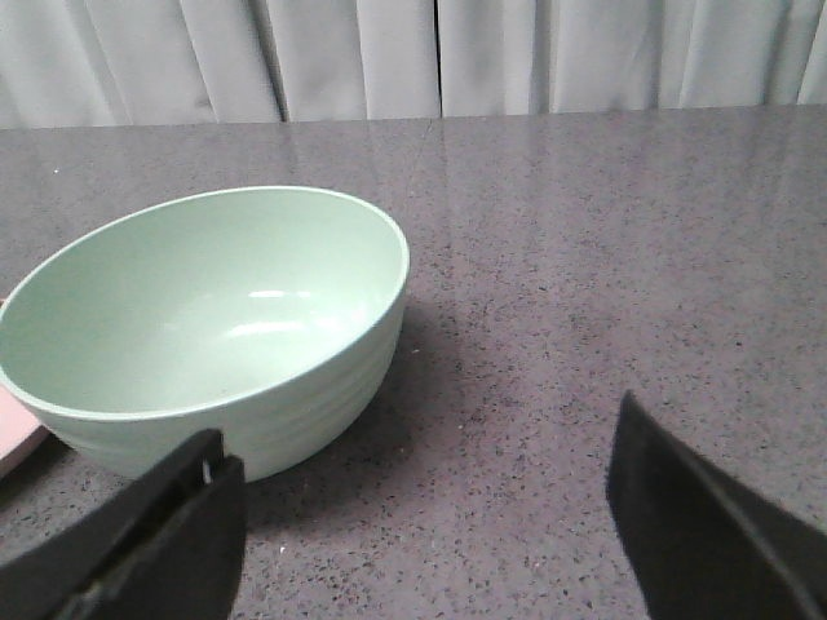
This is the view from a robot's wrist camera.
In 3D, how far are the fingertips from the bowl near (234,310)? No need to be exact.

Approx. 0.31 m.

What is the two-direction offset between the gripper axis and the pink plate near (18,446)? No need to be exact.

Left by 0.20 m and down by 0.11 m.

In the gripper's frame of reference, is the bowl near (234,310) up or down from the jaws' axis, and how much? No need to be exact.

Down by 0.08 m.

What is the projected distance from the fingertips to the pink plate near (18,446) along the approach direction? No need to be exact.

Approx. 0.18 m.

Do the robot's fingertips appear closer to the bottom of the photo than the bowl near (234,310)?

Yes.

